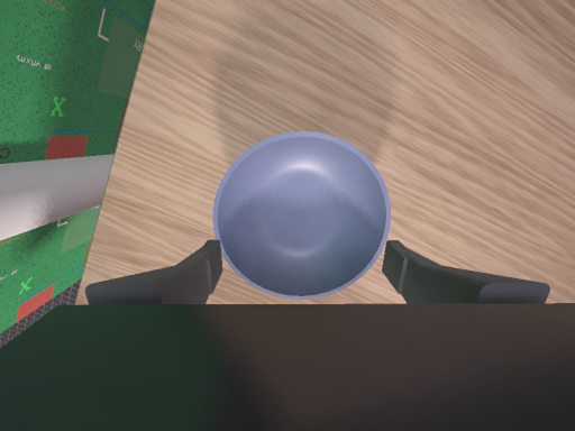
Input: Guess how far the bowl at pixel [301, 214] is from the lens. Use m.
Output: 0.181m.
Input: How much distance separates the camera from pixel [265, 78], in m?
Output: 0.156m.
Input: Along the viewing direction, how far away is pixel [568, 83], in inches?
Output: 6.2in.
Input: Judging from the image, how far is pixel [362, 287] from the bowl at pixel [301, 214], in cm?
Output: 8.8cm.
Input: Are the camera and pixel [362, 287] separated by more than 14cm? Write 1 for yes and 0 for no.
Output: 1
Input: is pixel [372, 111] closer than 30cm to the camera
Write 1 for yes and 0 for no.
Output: 1
